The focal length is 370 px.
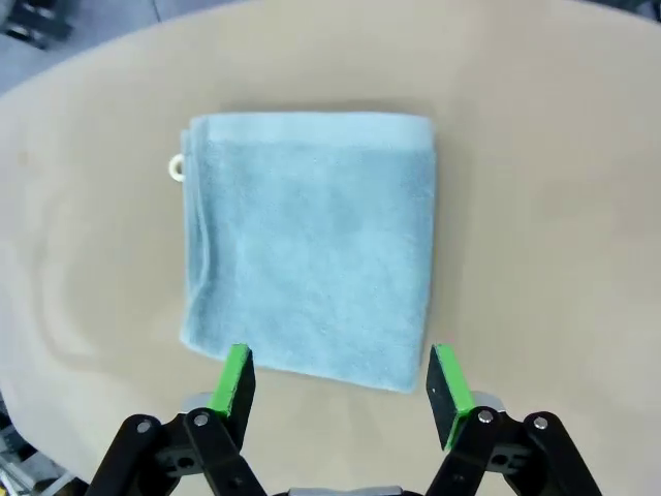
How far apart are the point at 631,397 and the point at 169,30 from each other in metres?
0.494

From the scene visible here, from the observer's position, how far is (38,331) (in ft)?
1.264

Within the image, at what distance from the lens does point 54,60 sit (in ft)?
4.544

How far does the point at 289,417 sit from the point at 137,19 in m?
1.680

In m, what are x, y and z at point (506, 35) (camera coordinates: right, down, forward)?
(0.118, -0.150, 0.202)

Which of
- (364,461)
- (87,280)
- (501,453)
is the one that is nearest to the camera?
(501,453)

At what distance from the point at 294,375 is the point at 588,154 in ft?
0.895

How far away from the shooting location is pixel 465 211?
0.232 metres

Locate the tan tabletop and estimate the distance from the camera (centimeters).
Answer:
(547, 206), 21.7 centimeters

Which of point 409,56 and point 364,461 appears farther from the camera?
point 364,461

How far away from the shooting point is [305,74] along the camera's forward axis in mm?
241

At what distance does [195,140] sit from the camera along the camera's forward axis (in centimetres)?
25.3

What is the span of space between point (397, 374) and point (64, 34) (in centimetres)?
219.7

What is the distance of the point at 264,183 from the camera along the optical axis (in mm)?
259

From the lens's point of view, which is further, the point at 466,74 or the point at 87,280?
the point at 87,280

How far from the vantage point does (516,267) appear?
230mm

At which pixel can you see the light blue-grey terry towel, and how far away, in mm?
[310,242], 261 mm

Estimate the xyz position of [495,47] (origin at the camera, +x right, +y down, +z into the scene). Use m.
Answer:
(0.109, -0.140, 0.206)

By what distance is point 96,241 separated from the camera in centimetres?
31.8
